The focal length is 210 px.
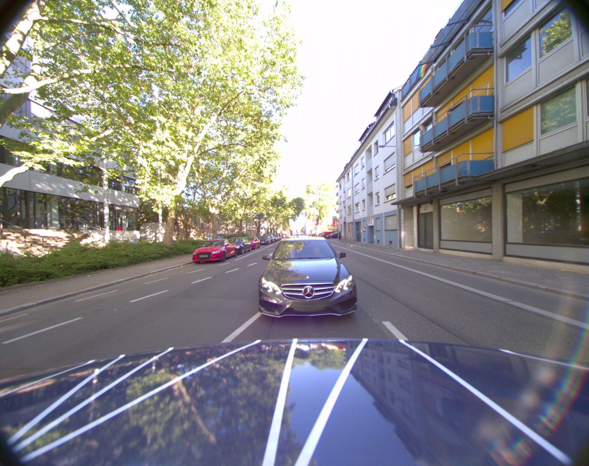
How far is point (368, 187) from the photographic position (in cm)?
2588

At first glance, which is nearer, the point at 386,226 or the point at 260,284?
the point at 260,284

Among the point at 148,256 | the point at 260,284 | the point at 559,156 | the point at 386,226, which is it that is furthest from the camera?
the point at 386,226

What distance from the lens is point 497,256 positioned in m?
9.01

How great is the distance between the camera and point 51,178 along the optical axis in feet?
59.5

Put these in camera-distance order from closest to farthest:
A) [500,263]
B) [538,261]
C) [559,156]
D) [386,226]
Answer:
[559,156] < [538,261] < [500,263] < [386,226]

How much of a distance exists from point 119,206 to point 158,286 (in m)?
24.7

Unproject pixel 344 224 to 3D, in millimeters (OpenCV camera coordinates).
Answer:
(9500, -2197, 40053)

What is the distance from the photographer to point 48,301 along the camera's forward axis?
578cm

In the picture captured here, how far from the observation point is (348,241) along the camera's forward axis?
3407cm

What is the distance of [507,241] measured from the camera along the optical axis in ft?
28.6

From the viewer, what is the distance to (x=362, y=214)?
28137 mm

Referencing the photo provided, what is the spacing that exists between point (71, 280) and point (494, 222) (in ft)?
57.3

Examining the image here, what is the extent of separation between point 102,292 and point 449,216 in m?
17.3

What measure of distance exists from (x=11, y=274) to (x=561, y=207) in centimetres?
2587

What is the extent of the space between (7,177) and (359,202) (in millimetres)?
29470

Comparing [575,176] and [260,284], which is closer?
[260,284]

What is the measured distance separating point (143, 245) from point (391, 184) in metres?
20.1

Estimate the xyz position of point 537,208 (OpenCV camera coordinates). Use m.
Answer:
(14.82, -1.62, 12.70)

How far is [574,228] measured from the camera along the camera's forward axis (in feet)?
41.6

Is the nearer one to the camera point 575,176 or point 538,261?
point 575,176

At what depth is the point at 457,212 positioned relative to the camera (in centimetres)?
1274

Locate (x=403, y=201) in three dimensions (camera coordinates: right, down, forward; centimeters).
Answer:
(792, -249, 1518)
